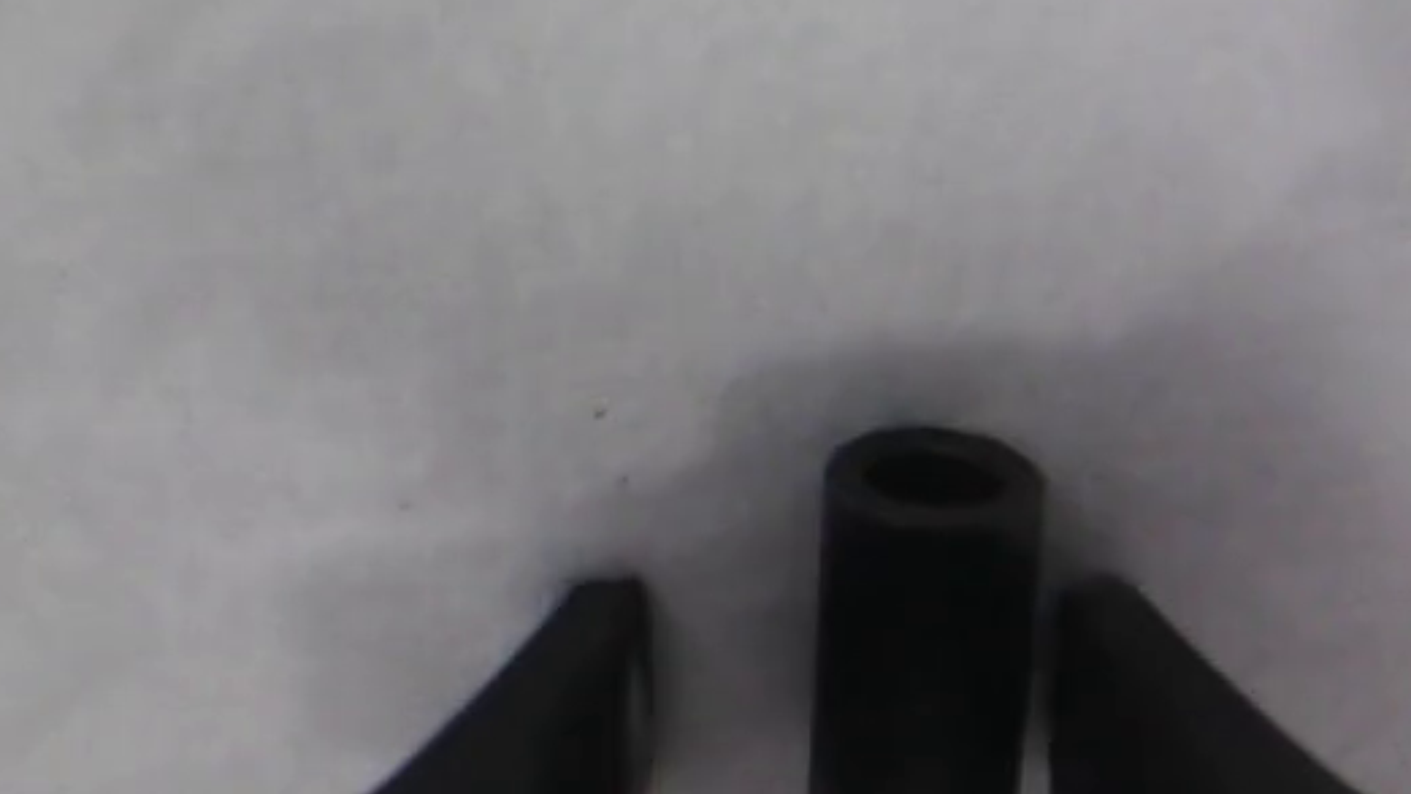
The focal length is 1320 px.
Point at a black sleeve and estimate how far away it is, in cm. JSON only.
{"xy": [924, 681], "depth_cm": 10.6}
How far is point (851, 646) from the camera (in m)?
0.11
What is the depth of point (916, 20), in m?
0.11
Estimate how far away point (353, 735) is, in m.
0.13
